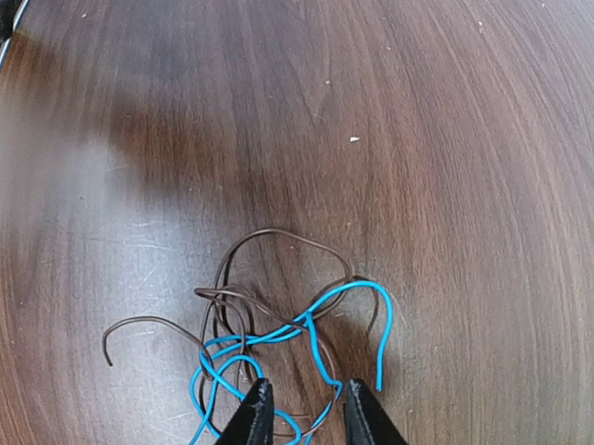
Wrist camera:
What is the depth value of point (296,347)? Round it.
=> Relative to the camera, point (296,347) sits at a depth of 0.14 meters.
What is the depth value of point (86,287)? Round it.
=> Relative to the camera, point (86,287) sits at a depth of 0.15 meters.
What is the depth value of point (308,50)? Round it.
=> Relative to the camera, point (308,50) sits at a depth of 0.18 meters.
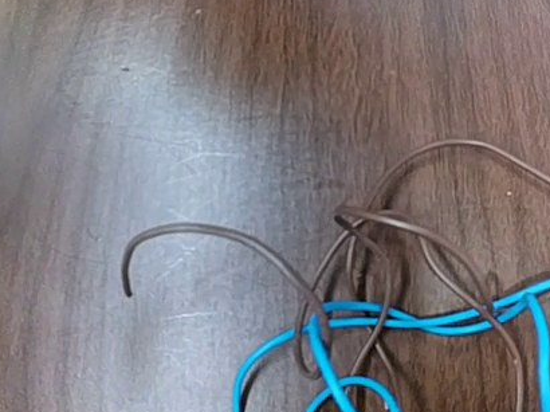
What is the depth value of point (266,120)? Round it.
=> Relative to the camera, point (266,120) sits at a depth of 0.13 meters.
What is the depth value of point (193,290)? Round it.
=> Relative to the camera, point (193,290) sits at a depth of 0.12 meters.
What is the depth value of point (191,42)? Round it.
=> Relative to the camera, point (191,42) sits at a depth of 0.14 meters.
